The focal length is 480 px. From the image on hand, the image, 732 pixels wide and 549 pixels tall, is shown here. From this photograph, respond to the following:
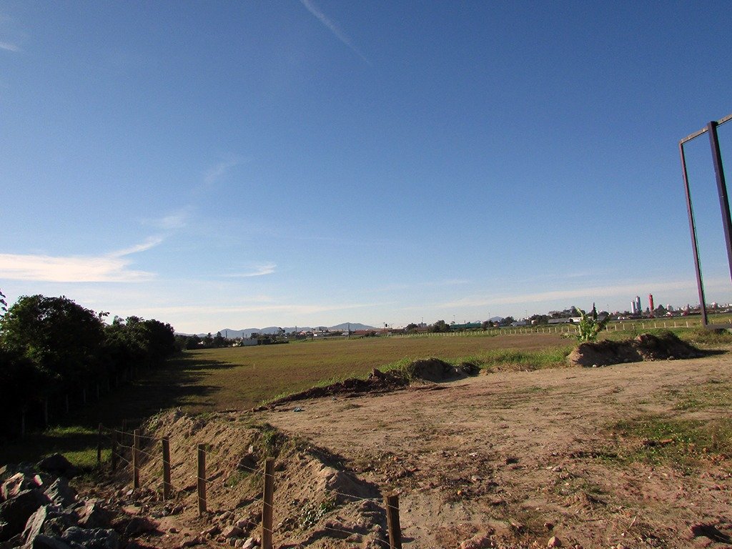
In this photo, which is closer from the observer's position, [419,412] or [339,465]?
[339,465]

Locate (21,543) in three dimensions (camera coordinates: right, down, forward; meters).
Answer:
(-5.42, 4.23, 7.57)

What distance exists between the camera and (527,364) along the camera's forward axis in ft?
97.9

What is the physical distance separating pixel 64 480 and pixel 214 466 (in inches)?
121

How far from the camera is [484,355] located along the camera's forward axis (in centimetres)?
3447

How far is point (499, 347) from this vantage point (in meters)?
63.6

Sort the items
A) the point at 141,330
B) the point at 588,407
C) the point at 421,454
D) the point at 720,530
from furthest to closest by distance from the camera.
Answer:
the point at 141,330
the point at 588,407
the point at 421,454
the point at 720,530

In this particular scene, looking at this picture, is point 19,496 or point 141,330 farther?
point 141,330

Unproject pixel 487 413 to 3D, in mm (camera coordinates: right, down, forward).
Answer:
(3977, 4537, 15703)

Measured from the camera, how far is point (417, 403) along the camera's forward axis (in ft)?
64.0

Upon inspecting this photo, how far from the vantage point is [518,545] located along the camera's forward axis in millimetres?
6344

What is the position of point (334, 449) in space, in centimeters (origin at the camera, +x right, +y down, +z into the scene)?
(-77, 434, 1195)

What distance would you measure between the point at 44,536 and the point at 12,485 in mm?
4882

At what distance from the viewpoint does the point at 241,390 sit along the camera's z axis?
102 ft

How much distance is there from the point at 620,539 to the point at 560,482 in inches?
91.5

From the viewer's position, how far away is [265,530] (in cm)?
686

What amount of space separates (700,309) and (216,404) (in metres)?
24.2

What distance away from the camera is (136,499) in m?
11.4

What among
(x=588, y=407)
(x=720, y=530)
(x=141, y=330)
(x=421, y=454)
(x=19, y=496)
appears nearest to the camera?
(x=720, y=530)

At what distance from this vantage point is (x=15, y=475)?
10547 mm

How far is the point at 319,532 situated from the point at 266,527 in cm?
77

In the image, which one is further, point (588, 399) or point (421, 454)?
point (588, 399)

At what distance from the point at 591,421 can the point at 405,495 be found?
7.42m
